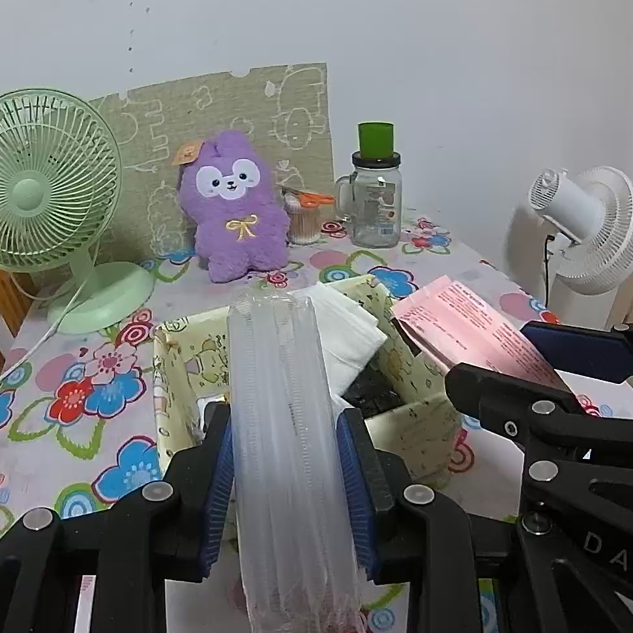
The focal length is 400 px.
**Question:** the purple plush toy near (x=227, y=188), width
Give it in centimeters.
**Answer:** 12.1 cm

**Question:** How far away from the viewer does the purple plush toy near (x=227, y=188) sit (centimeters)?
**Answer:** 53.5 cm

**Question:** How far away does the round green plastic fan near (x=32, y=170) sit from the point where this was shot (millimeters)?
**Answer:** 336 mm

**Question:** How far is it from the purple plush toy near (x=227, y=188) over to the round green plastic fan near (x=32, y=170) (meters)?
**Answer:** 0.271 m

